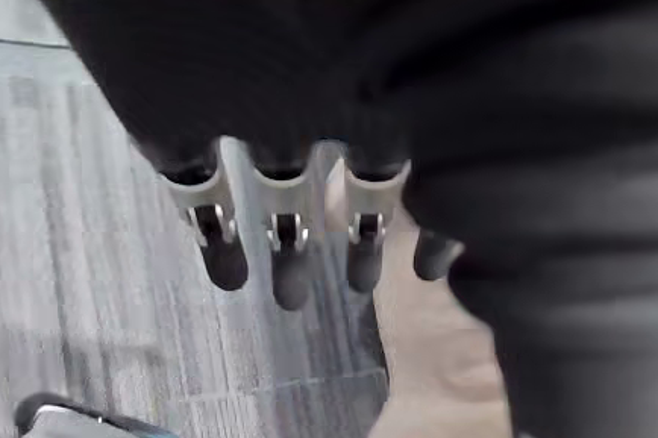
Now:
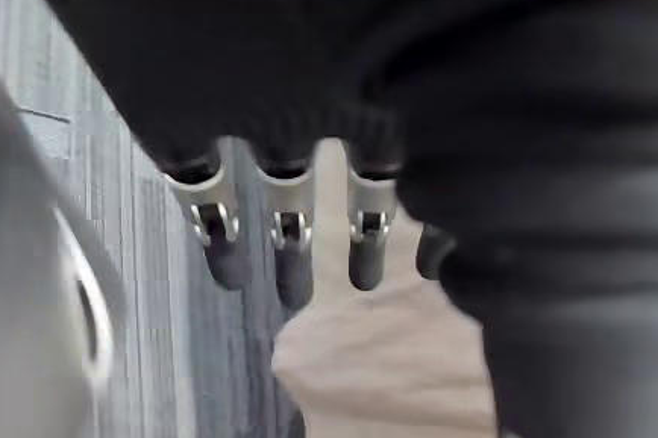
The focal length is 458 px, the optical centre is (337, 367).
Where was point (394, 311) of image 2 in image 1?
hidden
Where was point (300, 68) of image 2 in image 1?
on the gripper
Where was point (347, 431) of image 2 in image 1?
hidden
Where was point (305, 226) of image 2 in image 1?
on the gripper
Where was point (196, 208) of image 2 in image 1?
on the gripper
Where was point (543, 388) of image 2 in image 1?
on the gripper
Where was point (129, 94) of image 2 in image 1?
on the gripper
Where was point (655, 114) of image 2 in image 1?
on the gripper
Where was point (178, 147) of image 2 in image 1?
on the gripper
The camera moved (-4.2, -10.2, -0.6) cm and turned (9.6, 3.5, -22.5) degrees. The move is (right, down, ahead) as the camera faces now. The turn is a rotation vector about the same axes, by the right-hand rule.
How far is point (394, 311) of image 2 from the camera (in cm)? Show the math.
Match in image 1: hidden, so can't triangulate
Depth by eye ≈ 38.6 cm
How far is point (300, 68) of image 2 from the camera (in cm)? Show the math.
Match in image 1: it moves with the camera, so can't triangulate
Depth by eye ≈ 6.3 cm
